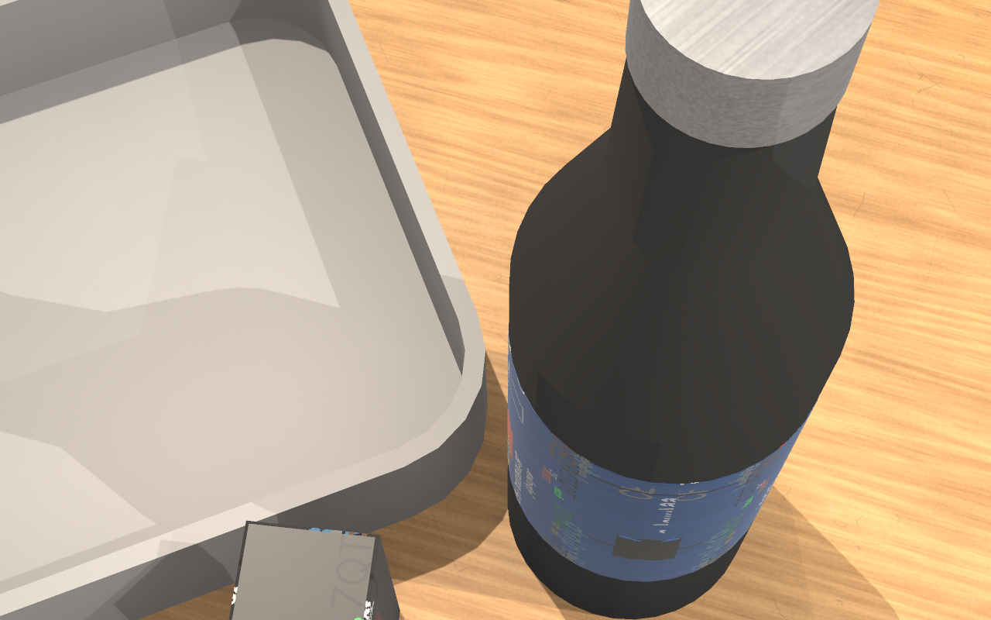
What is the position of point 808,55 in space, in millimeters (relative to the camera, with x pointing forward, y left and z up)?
(196, -37, 30)

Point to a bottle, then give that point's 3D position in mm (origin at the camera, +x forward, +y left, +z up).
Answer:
[679, 302], at (249, -28, 1)

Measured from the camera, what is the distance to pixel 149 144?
0.45 m

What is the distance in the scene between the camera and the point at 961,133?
17.84 inches

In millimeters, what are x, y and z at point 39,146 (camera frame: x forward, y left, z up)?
(450, 124, 45)

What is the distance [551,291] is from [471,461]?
15.0 cm

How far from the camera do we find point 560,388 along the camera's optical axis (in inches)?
10.92

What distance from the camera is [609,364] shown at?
0.27 m

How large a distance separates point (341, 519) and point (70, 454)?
0.08m

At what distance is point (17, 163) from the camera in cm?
44.8

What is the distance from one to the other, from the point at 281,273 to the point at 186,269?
0.03 metres

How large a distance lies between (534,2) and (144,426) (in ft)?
0.53

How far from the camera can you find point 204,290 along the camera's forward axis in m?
0.43

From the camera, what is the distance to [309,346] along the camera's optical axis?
427mm

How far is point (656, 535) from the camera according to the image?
32.8 centimetres

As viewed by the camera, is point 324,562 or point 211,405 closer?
point 324,562

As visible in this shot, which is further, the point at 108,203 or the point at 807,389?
the point at 108,203

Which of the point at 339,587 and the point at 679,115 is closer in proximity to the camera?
the point at 679,115
